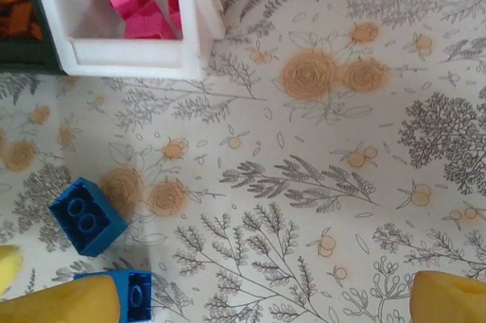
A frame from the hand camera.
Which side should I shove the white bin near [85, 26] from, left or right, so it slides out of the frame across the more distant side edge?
left

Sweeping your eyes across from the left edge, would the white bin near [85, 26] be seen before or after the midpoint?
before

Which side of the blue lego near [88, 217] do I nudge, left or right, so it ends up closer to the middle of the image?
left

